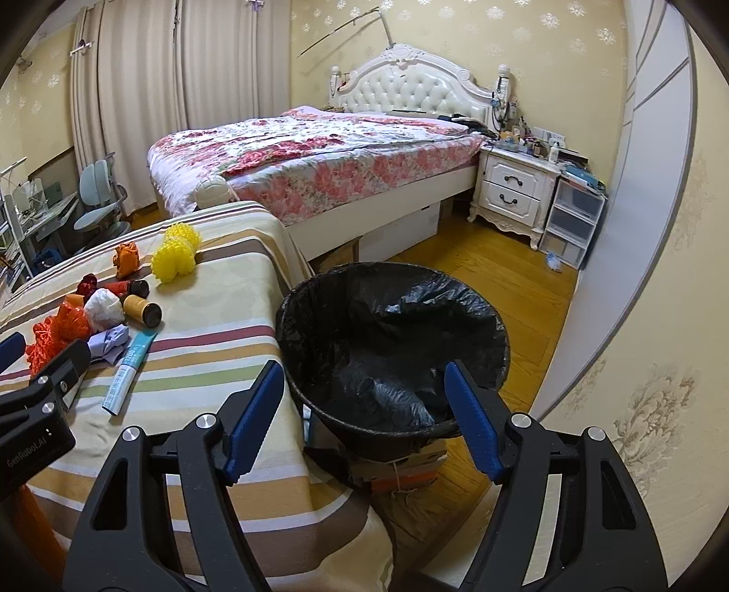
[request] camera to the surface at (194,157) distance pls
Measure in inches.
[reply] Depth: 33.9in.
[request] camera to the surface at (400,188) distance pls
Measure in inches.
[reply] Depth: 46.2in.
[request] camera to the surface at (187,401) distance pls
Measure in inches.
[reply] Depth: 6.4in.
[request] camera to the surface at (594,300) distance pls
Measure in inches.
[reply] Depth: 25.2in.
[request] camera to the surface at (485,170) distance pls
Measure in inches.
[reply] Depth: 61.3in.
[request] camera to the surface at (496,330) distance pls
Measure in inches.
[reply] Depth: 12.4in.
